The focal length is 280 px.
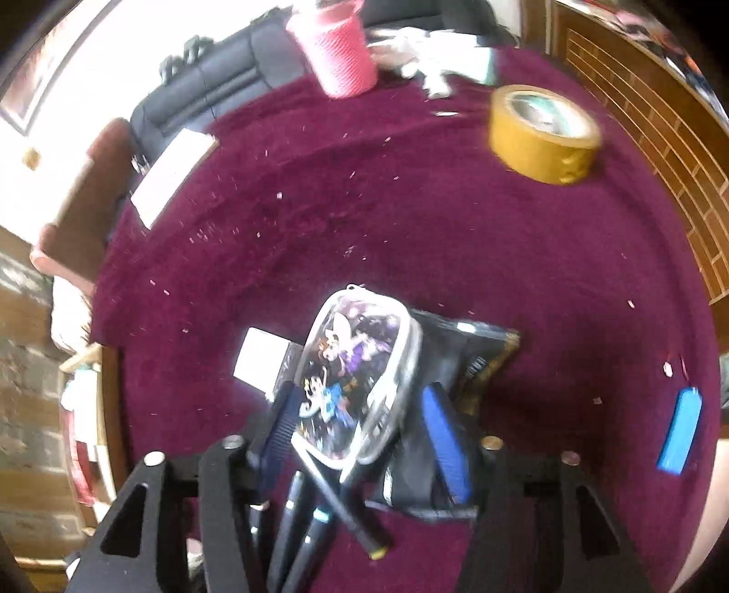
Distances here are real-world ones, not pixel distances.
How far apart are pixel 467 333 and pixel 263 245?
7.98 inches

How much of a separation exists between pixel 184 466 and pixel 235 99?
56.16 inches

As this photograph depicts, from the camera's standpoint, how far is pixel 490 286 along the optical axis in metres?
0.18

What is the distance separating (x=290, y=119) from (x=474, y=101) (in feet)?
0.82

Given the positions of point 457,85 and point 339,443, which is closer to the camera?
point 339,443

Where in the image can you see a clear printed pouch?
(356, 378)

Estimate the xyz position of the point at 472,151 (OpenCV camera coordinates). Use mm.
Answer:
(110, -158, 222)

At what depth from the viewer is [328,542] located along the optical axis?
0.510 feet

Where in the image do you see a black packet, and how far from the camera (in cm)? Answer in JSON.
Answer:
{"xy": [474, 356], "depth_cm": 14.6}

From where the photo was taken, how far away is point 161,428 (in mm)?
234

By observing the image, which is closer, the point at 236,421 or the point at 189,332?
the point at 236,421

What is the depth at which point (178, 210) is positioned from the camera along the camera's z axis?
0.34 m

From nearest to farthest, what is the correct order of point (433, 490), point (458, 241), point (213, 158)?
point (433, 490), point (458, 241), point (213, 158)

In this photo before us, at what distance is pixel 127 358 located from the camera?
0.28 m

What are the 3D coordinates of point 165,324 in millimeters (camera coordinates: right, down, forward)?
(-229, 12, 272)

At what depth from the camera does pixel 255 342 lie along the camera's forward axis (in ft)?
0.56

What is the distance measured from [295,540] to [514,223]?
0.989ft

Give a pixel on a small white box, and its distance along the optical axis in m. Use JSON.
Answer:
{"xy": [262, 360], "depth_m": 0.166}

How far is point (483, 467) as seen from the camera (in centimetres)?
6.6

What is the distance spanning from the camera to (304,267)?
0.23m
